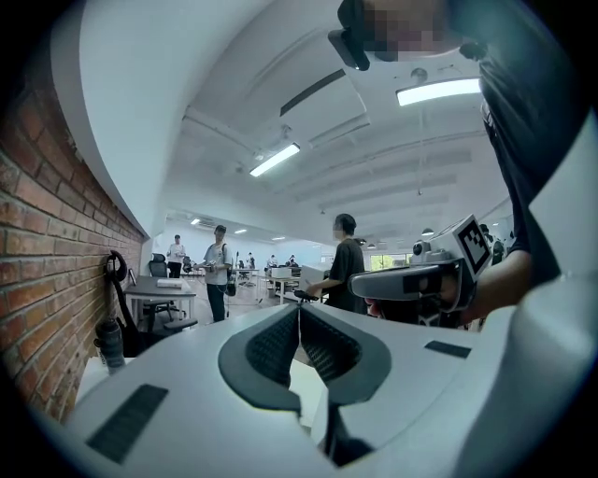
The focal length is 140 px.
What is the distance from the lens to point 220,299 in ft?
6.43

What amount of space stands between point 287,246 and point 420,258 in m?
5.14

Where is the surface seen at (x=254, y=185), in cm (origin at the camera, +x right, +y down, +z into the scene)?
(-116.5, -138.1, 361.6)

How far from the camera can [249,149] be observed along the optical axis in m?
1.86

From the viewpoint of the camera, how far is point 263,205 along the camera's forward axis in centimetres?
385.6

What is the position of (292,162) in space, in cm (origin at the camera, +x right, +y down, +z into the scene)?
(-10.8, -164.3, 295.3)

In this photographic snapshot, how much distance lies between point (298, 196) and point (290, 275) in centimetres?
248.9

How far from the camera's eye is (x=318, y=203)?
482.3 centimetres

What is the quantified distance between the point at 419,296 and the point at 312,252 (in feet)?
17.45

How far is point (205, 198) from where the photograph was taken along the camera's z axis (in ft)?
9.06

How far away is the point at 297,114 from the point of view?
1.32m

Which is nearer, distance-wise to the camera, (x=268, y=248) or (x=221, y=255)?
(x=221, y=255)

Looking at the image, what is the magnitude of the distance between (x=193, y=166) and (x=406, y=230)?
6965 mm

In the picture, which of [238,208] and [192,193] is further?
[238,208]

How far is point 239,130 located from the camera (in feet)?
6.26

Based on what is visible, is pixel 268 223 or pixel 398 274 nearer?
pixel 398 274

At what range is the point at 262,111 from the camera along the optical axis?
5.262 feet

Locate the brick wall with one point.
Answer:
[42,279]
